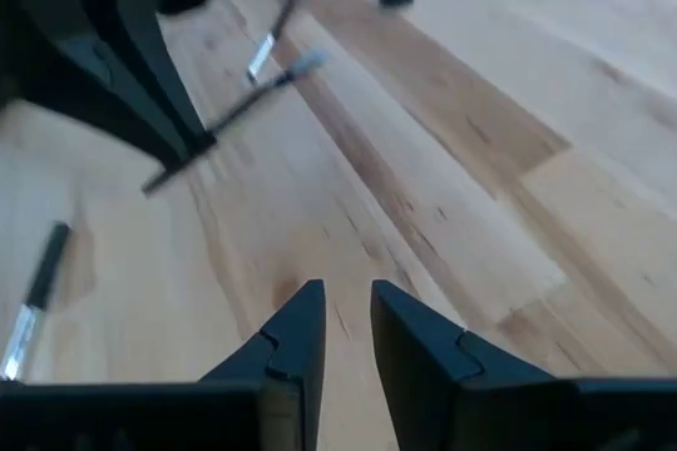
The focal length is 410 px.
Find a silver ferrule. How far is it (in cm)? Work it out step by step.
Position in the image: (10, 370)
Edge pixels: (7, 380), (32, 307)
Size in pixels = √((32 − 7)² + (380 − 307)²) = 77 px
Real size ≈ 4.7 cm
Depth = focal length × real size ÷ size in pixels = 410 × 4.7 ÷ 77 = 25.0 cm
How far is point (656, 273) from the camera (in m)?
0.149
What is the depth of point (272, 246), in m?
0.227
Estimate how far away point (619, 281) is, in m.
0.153
